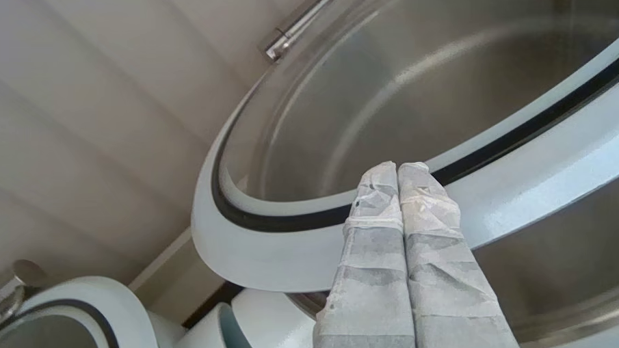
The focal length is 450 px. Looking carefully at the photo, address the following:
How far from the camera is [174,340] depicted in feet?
1.022

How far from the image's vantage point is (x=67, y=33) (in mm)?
397

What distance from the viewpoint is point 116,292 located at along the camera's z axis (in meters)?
0.334

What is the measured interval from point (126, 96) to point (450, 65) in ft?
0.985

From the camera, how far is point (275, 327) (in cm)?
26.8

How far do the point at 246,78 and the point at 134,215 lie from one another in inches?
7.36

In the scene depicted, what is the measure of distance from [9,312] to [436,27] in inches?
17.21

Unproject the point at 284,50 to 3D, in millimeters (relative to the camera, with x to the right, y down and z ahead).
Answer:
(-21, -109, 412)

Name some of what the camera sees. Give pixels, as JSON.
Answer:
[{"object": "lid", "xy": [571, 130]}]

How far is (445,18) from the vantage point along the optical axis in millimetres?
388

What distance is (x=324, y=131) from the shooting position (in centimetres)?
39.9

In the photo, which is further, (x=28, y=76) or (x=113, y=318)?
(x=28, y=76)

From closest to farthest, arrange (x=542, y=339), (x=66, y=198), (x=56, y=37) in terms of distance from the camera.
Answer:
(x=542, y=339) < (x=56, y=37) < (x=66, y=198)

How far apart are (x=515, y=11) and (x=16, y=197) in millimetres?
472

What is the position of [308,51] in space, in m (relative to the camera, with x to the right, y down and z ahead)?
(0.000, -0.106, 0.399)

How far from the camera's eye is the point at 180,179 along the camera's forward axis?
499 millimetres

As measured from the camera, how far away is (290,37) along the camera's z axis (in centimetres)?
41.2

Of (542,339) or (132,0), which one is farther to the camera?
(132,0)
